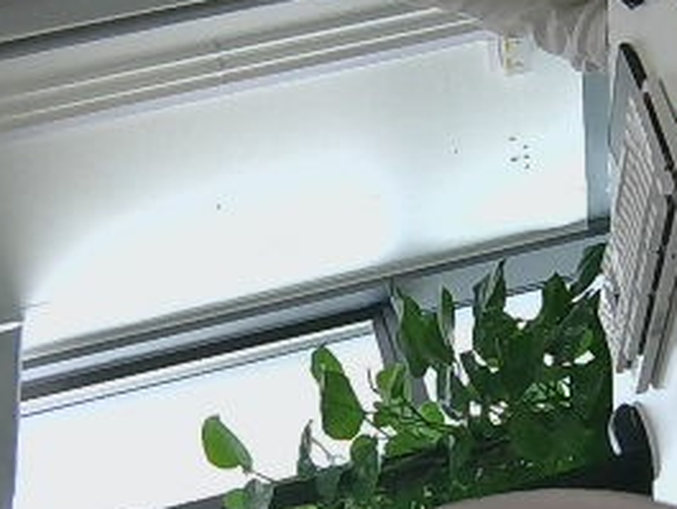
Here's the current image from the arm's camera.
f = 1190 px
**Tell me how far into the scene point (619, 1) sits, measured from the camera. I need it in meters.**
about 1.202 meters

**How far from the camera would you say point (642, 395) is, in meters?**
about 1.460 meters

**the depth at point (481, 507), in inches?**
about 5.9 inches

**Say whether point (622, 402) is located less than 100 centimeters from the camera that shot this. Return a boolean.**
false

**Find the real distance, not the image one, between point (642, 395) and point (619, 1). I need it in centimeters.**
about 51.3 centimeters

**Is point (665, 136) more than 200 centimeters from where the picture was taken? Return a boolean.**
false

